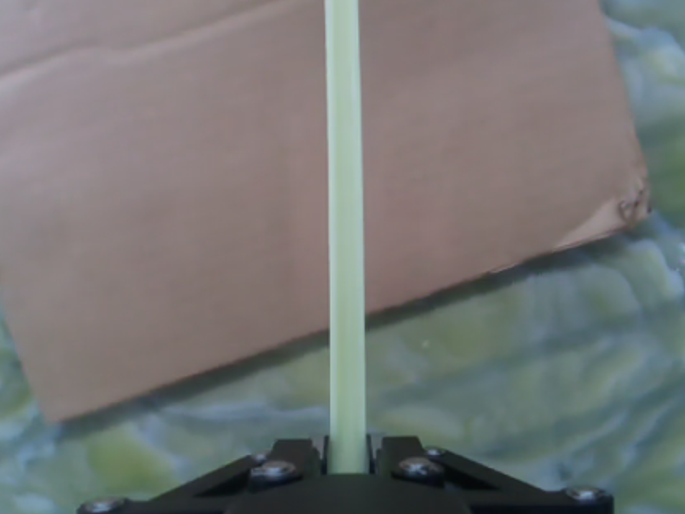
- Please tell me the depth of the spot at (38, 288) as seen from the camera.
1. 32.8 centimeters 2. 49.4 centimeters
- 1. 32.8 centimeters
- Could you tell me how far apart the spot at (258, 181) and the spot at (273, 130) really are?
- 2.3 centimeters
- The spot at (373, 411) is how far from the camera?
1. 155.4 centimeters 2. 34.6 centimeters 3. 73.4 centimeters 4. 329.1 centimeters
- 2. 34.6 centimeters
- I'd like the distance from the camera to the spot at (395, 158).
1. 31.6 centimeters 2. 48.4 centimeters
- 1. 31.6 centimeters
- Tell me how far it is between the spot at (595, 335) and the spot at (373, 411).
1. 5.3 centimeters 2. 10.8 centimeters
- 2. 10.8 centimeters
